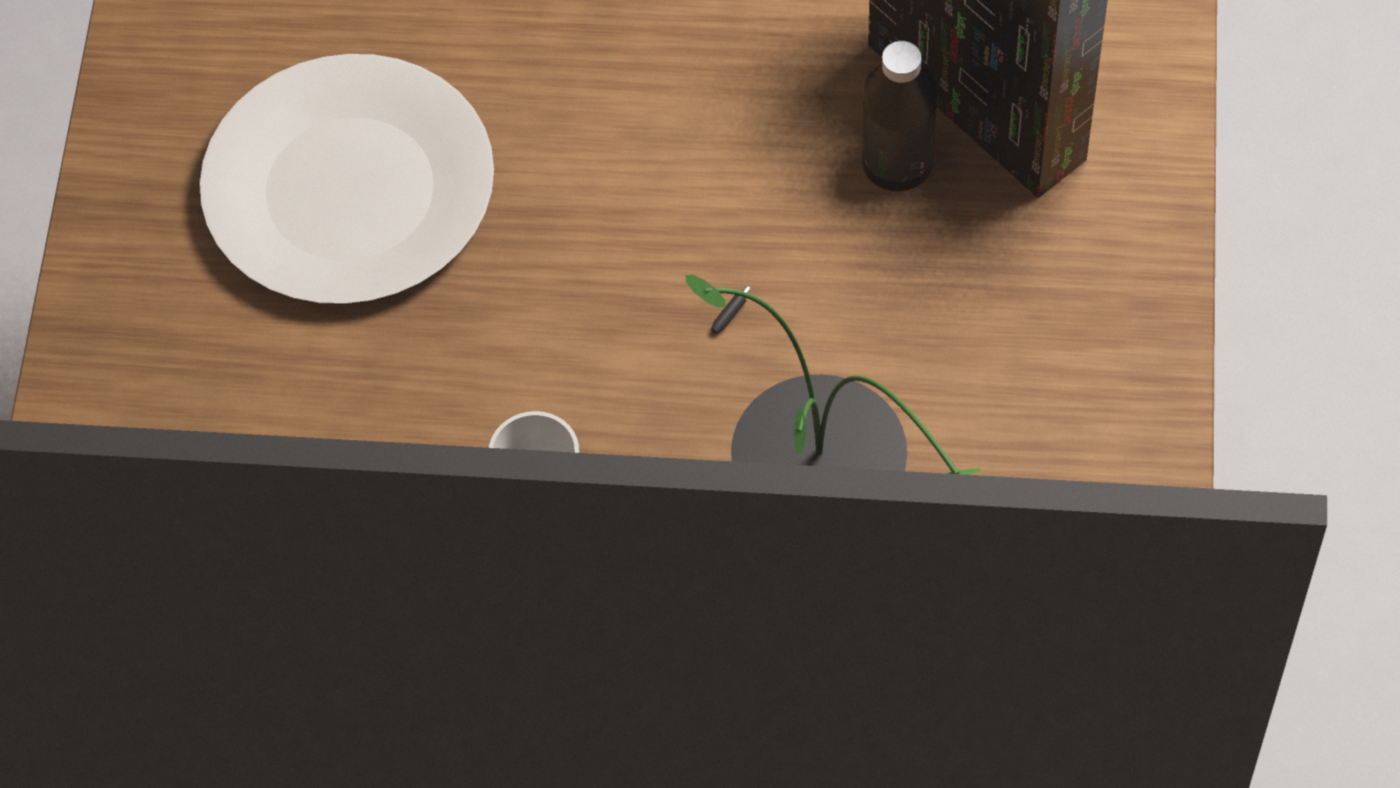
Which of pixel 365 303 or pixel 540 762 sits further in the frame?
pixel 365 303

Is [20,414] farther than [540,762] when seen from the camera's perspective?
Yes

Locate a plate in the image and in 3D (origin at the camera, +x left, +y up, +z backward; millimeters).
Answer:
(346, 178), at (291, 177, -2820)

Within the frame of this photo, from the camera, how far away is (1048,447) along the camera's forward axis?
2.687 m

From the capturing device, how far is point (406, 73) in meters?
2.849

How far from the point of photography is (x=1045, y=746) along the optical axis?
2.339 meters

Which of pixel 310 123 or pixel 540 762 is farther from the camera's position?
pixel 310 123

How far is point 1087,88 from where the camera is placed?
2.707 metres

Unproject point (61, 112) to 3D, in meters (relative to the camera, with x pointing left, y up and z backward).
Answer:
(0.675, 0.298, -3.625)

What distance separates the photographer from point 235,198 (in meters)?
2.803

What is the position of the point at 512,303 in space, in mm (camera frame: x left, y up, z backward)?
(151, 73, -2763)

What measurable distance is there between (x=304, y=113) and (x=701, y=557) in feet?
2.835

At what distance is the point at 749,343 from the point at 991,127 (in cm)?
26.7

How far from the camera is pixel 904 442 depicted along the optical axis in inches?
100.74

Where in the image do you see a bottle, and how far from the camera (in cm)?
(899, 120), 271.1 cm

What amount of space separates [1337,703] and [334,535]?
141.6 cm

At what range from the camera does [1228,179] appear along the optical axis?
354.4cm

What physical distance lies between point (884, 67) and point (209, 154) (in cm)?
56.4

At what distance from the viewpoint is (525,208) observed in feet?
9.205
